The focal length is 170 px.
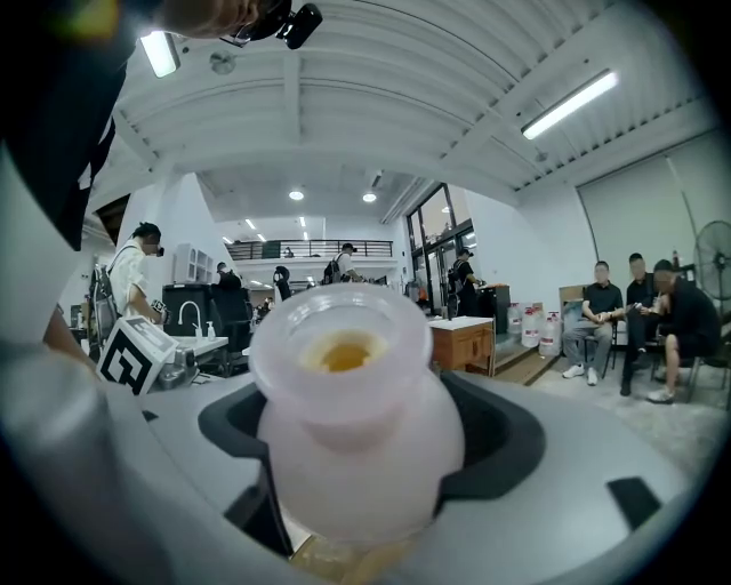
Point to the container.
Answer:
[355, 422]

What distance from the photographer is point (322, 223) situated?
7.612m

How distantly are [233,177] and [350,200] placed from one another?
16.011 feet

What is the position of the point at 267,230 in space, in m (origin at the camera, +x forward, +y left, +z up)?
(7.102, 4.585, 2.686)

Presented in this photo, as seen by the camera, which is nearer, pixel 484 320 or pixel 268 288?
pixel 484 320

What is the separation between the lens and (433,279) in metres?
5.979

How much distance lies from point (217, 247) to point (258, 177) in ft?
11.997

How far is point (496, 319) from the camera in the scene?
2.560m

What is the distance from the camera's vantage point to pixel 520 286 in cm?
265.2

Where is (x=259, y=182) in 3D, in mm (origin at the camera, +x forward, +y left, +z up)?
(5426, 4163, 4132)

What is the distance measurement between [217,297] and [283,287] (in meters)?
0.791

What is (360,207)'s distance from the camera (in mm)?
7405

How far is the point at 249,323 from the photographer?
4.435 feet

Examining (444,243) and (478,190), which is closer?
(478,190)

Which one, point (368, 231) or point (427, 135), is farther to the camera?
point (368, 231)

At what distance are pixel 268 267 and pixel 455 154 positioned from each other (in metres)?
7.208

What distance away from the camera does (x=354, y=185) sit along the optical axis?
20.928 feet

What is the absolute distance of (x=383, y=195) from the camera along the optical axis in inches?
276.04
